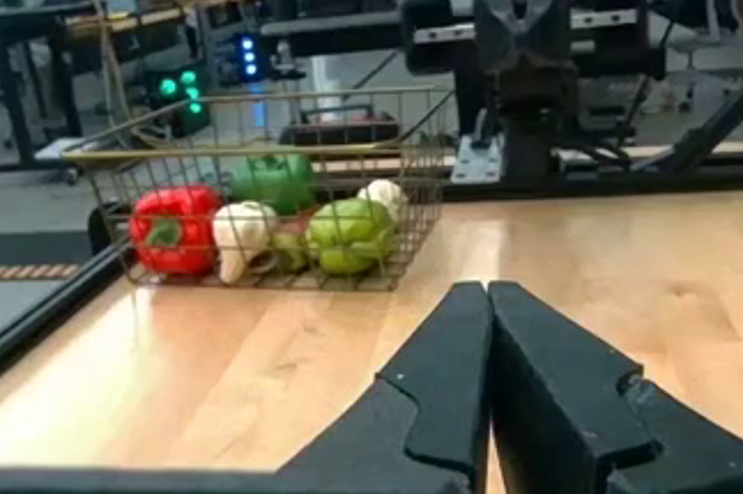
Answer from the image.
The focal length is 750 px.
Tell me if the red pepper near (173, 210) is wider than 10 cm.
no
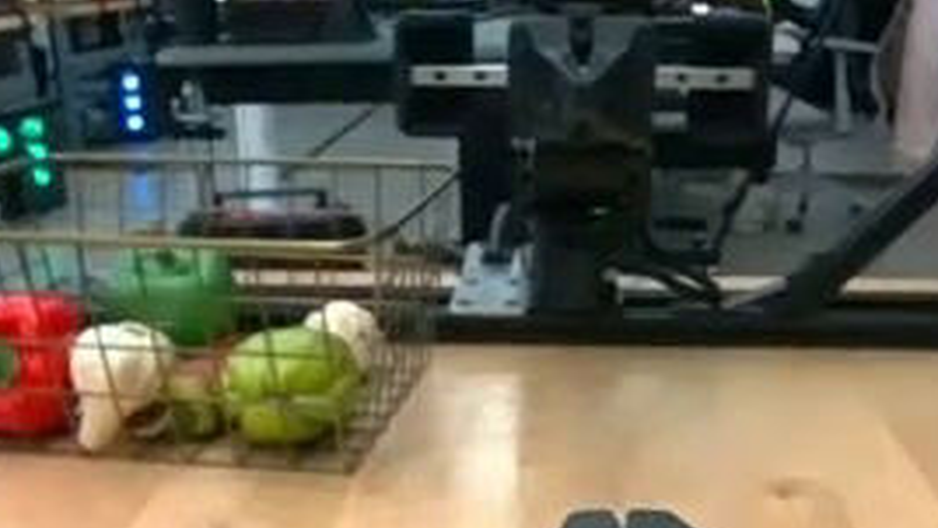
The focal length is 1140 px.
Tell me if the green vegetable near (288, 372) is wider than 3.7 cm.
yes
